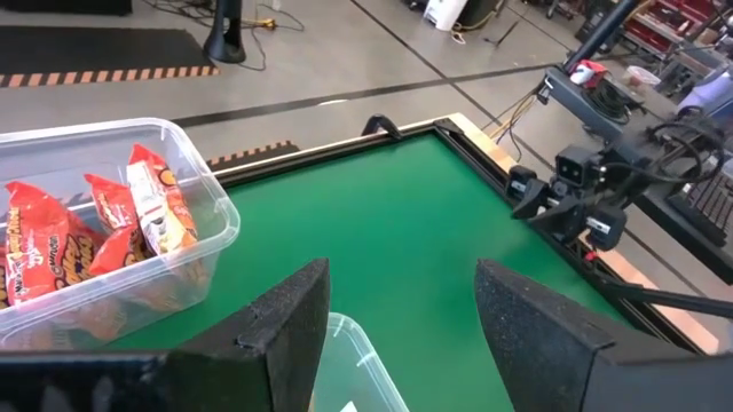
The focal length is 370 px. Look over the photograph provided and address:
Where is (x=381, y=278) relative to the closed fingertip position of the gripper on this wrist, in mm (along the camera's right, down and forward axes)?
(9, 87, 461)

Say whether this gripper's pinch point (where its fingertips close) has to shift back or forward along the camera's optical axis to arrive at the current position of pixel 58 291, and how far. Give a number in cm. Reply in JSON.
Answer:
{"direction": "forward", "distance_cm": 15.9}

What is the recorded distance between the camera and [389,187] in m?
0.715

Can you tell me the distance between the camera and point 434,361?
50.8cm

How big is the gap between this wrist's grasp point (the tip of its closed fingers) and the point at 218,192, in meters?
0.308

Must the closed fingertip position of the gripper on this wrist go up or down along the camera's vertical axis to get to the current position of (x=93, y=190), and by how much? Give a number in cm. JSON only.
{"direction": "up", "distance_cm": 3.9}

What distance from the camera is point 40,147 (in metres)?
0.357

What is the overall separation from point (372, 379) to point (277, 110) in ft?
6.789

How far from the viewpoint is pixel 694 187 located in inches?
39.67

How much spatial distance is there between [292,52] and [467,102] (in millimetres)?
1475

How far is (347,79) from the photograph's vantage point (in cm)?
269.2

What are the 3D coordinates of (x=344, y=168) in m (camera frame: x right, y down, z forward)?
(-0.048, -0.077, 0.706)

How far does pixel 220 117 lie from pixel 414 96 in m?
1.498

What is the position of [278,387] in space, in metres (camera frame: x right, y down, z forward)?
(-0.016, 0.032, 0.066)

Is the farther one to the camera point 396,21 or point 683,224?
point 396,21

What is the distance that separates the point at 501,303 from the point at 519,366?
0.56 inches

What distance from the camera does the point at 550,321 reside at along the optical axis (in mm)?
69

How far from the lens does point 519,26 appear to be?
505.2cm

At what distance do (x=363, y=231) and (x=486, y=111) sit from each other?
2.835m

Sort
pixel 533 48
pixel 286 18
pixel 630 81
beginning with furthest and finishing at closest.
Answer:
pixel 533 48
pixel 286 18
pixel 630 81

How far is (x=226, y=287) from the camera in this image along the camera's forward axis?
48.1cm

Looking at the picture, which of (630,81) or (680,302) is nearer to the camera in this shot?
(680,302)

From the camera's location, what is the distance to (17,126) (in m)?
1.520

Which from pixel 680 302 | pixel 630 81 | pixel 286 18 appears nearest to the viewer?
pixel 680 302

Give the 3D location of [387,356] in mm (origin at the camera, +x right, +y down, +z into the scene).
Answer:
(24, 195, 490)

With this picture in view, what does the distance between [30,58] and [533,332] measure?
2.497 meters

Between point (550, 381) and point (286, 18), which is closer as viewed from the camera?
point (550, 381)
